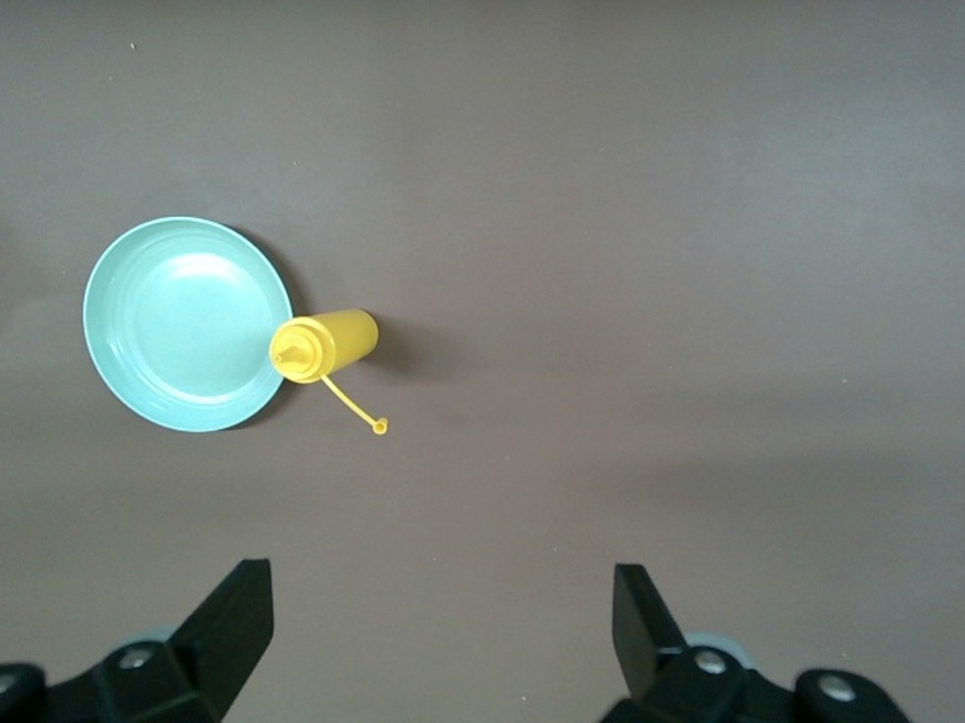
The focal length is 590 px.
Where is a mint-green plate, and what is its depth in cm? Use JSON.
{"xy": [186, 302], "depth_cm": 54.7}
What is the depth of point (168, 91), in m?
0.525
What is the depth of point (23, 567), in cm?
60.7
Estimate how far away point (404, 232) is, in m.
0.533
